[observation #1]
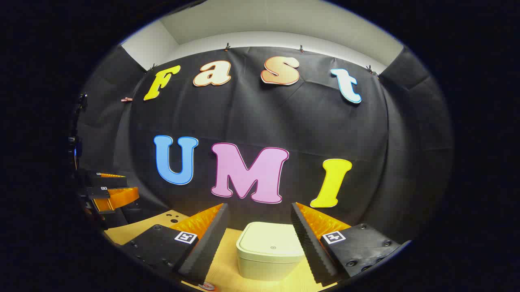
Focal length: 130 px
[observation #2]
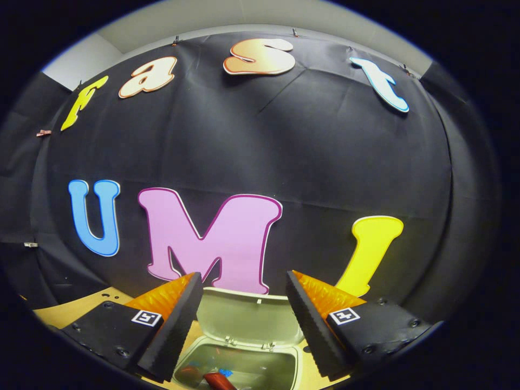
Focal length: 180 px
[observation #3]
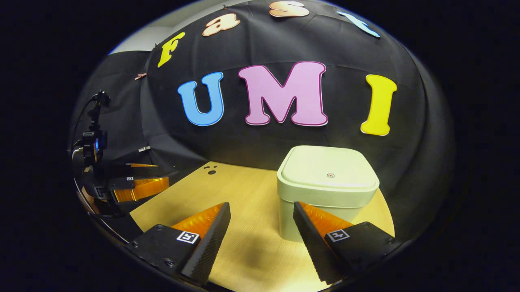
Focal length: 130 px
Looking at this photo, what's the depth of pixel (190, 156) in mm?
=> 867
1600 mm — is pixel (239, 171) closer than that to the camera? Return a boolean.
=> true
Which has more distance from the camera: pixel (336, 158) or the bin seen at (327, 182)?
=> pixel (336, 158)
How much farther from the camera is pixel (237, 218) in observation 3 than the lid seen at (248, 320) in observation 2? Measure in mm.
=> 241
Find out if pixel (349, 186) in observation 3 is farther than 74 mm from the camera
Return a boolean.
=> true
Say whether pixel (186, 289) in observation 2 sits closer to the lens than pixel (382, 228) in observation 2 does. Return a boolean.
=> true
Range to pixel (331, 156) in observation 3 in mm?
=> 285
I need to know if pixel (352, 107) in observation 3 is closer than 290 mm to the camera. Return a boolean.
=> false
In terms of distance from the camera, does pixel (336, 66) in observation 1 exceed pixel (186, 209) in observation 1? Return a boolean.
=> false
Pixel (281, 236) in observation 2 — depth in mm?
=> 355
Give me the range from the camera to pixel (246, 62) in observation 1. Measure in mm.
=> 563
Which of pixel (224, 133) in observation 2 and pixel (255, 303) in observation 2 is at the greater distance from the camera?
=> pixel (224, 133) in observation 2
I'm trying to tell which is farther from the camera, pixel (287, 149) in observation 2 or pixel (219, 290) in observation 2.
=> pixel (287, 149) in observation 2
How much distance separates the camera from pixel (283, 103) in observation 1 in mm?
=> 550
